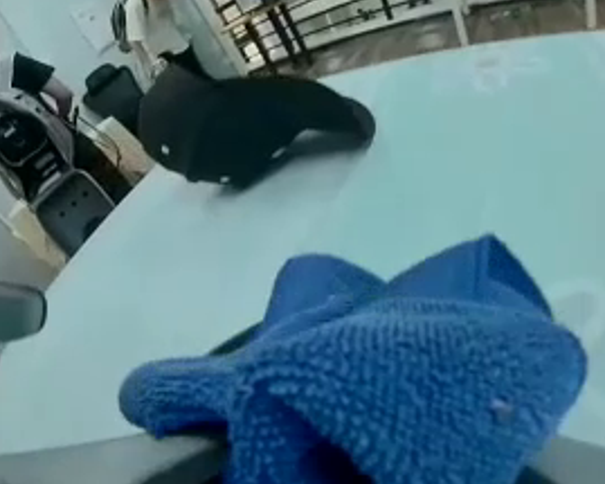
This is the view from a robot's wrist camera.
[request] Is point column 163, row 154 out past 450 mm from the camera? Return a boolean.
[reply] false
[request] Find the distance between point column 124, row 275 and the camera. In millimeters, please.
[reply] 386
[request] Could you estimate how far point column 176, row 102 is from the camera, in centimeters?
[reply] 29.5
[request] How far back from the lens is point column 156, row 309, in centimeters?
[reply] 30.8
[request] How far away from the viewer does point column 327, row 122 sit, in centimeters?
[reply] 29.1
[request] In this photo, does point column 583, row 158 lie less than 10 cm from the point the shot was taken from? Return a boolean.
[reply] false
